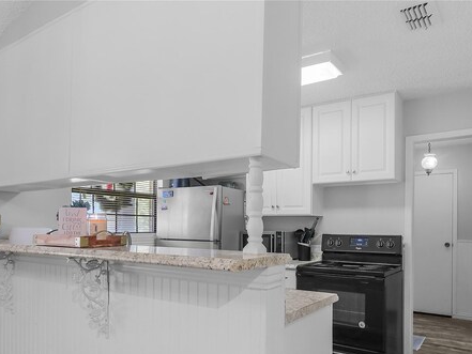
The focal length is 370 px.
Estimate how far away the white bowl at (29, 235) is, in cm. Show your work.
Edges: (11, 229), (55, 229)
True size ≈ 24.1 cm
Size in pixels = 55 - 11 = 44 px
Depth = focal length · true size / size in pixels = 370 · 24.1 / 44 = 202.7 cm
